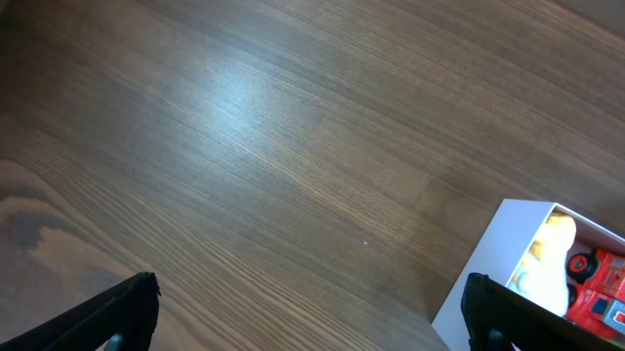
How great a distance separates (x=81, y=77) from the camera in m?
0.443

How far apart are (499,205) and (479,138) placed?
90 mm

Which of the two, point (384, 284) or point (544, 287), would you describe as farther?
point (384, 284)

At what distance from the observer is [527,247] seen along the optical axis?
1.044 feet

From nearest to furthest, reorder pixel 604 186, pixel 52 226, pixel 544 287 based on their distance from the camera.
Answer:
pixel 544 287
pixel 604 186
pixel 52 226

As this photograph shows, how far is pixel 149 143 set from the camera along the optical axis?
0.435 metres

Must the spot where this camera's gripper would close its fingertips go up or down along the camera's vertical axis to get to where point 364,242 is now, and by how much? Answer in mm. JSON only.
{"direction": "down", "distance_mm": 53}

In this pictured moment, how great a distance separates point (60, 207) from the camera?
0.437 metres

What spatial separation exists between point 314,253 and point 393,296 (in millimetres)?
116

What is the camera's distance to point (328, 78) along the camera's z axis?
0.428m

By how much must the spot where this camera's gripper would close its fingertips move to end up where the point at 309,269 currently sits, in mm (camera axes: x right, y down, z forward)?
(-4, 90, 323)

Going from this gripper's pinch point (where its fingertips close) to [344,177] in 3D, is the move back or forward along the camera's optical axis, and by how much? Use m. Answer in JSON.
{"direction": "forward", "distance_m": 0.326}

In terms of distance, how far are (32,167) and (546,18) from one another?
0.734 meters

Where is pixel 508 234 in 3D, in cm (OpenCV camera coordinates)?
(22.3, 6.7, 36.0)

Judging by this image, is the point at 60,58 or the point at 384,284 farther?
the point at 60,58

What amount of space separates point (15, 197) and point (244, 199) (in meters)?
0.327

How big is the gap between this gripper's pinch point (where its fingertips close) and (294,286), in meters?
0.342

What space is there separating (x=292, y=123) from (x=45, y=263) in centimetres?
39.4

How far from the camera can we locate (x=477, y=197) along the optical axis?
41.2cm

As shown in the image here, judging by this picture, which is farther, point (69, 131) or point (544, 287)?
point (69, 131)

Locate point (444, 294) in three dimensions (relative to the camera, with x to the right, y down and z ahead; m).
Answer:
(0.171, 0.154, 0.409)

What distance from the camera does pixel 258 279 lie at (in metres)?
0.421

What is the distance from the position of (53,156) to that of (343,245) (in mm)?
422

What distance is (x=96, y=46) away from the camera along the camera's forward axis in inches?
17.50

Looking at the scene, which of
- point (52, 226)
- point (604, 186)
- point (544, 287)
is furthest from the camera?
point (52, 226)

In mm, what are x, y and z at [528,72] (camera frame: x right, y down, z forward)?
(286, -138, 416)

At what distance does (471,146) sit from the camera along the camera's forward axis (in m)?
0.415
